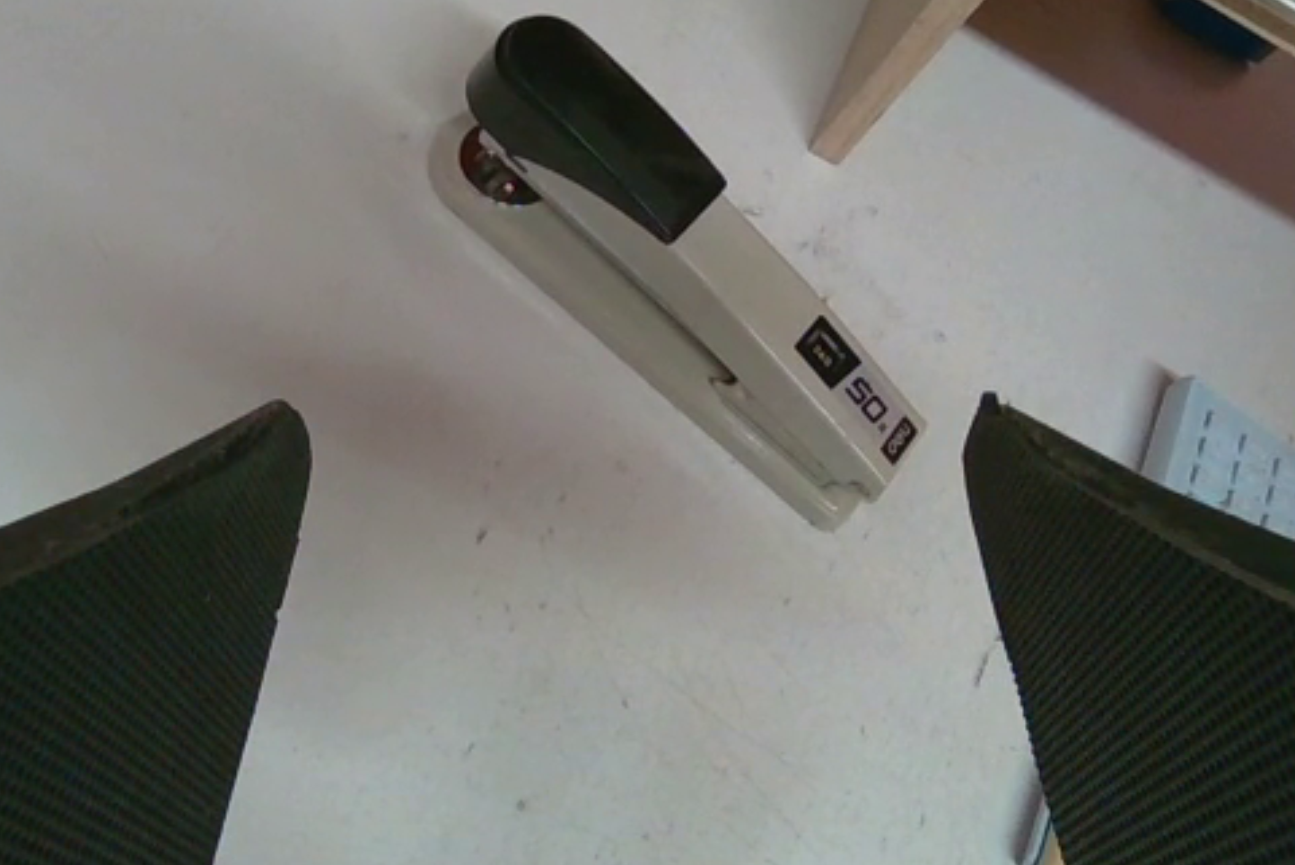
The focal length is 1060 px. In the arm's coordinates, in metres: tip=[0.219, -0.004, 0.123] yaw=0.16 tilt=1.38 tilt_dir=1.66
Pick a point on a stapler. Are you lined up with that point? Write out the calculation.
Stapler: pixel (572, 171)
Going straight down, the gripper lands at: (478, 598)
Offset right in the picture ≈ 0.007 m
Offset up in the picture ≈ 0.090 m
Picture right, in the arm's axes = (cos(yaw), sin(yaw)) = (cos(0.16), sin(0.16)) = (0.987, 0.159)
Picture up, in the arm's axes = (-sin(yaw), cos(yaw)) = (-0.159, 0.987)
Move = offset right × picture right + offset up × picture up = 0.007 × (0.987, 0.159) + 0.090 × (-0.159, 0.987) = (-0.007, 0.090) m
New position = tip + move = (0.219, -0.004) + (-0.007, 0.090) = (0.212, 0.086) m
Distance to move = √((-0.007)² + 0.090²) = 0.090 m
Lined up (within 0.02 m)? 0.090 ≥ 0.02, so no
